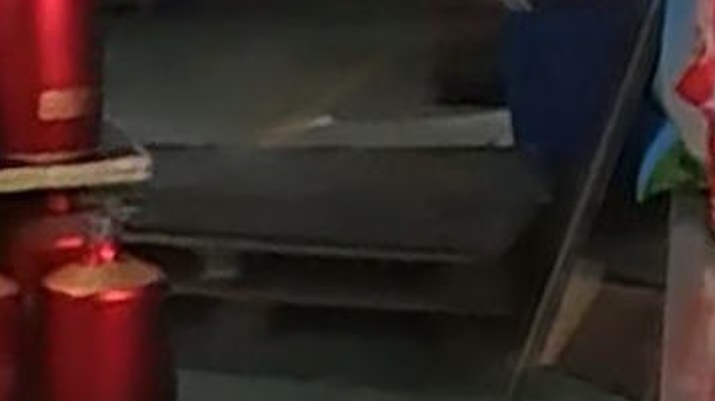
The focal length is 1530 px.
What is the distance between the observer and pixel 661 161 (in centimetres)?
137.8

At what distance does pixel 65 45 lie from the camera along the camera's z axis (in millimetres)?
1114

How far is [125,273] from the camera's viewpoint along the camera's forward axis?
1004mm

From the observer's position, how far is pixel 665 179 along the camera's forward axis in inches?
54.87

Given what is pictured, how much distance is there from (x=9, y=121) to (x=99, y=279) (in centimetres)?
16.7

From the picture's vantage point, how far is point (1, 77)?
110.0 cm

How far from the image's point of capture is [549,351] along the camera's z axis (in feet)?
5.361

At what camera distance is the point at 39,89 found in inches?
42.81

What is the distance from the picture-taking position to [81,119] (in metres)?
1.126

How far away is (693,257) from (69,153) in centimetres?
48.0

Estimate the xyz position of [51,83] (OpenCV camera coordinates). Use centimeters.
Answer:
(-21.7, -8.4, 108.9)

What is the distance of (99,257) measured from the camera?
3.345 ft

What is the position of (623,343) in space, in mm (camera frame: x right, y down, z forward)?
(274, 147, 1577)

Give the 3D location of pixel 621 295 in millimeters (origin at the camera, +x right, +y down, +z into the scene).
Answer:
(270, 97, 1563)
